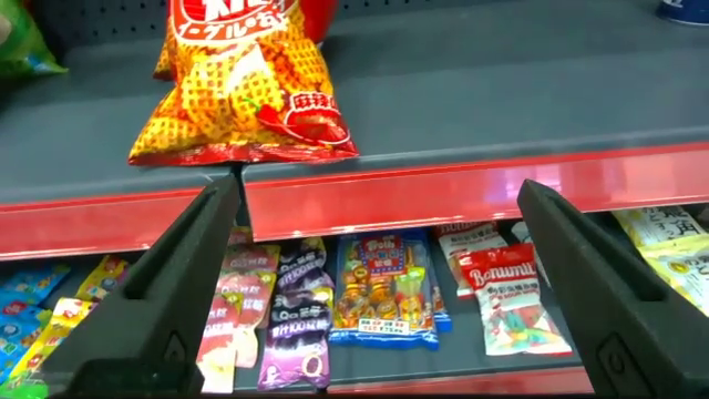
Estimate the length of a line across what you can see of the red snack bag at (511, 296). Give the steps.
Physical size ≈ 16.0 cm
Edges: (497, 249), (528, 351)
Size in pixels = √((528 - 497)² + (351 - 249)²) = 107 px
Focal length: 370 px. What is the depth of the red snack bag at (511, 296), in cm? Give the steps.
Distance = focal length · physical size / size in pixels = 370 · 16.0 / 107 = 55.3 cm
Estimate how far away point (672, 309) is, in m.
0.07
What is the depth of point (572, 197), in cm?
22.7
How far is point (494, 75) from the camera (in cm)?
30.2
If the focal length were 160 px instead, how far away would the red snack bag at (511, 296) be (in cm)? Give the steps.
Distance = focal length · physical size / size in pixels = 160 · 16.0 / 107 = 23.9 cm
